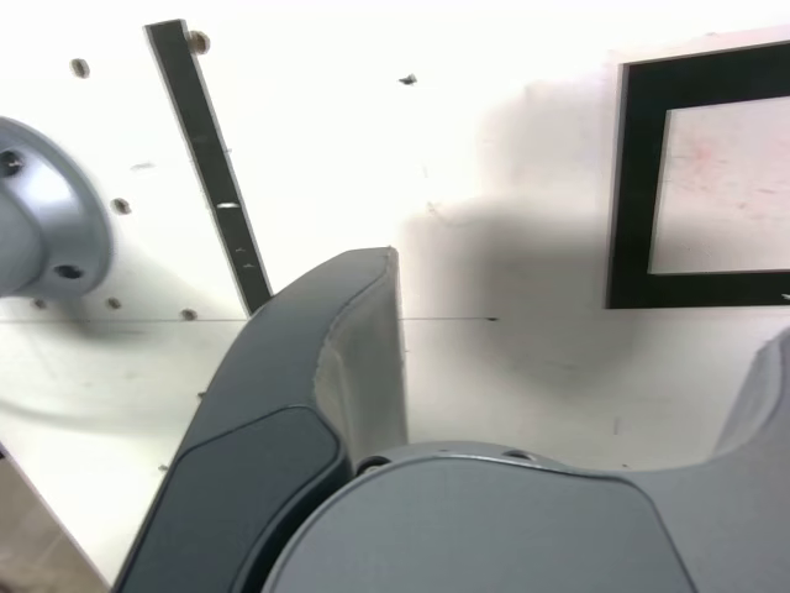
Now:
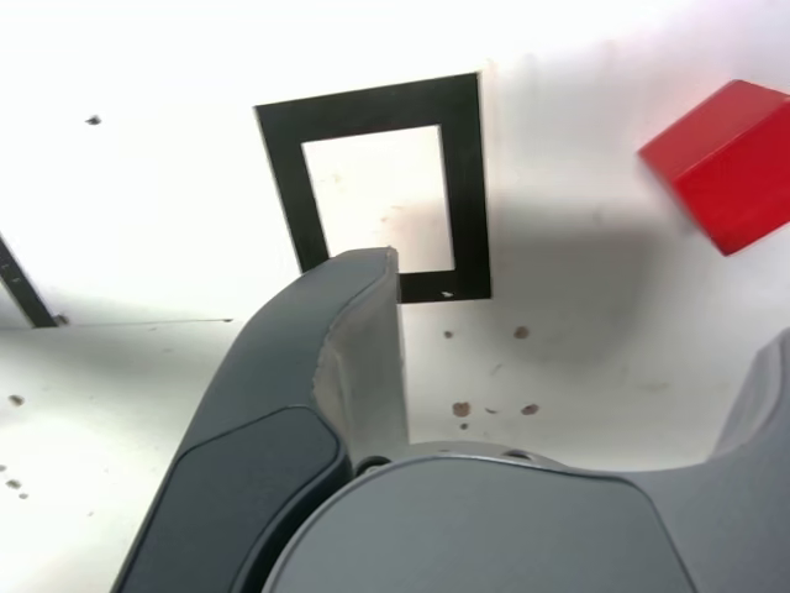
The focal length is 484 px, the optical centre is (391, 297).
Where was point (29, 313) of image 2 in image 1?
[249, 302]
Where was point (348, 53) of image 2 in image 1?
out of view
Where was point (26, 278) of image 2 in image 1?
[260, 264]
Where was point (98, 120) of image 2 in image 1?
[413, 79]
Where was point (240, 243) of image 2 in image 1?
[542, 231]
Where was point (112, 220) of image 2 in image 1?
[389, 199]
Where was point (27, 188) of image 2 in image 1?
[297, 160]
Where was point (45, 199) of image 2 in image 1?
[313, 173]
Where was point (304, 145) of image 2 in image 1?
[671, 112]
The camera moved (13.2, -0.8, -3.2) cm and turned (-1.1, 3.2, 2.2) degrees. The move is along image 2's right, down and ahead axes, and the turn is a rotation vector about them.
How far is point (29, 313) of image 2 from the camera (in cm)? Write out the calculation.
Same point in image 1: (249, 302)
Lens distortion: small
Corrected for the turn = (249, 302) rotated by (1.1, -3.2, -2.2) degrees = (219, 299)
Disparity in x = 219 − 29 = 190 px
Pixels from centre = 219 − 391 = -172 px
Depth = (focal length × move right − pixels from centre × move ahead) / disparity = (484 × 13.2 − (-172) × (-3.2)) / 190 = (6388.8 − 550.4) / 190 = 5838.4 / 190 = 30.7 cm
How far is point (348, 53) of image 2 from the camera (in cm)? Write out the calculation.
Same point in image 1: out of view, so can't triangulate
Estimated depth ≈ 19.4 cm
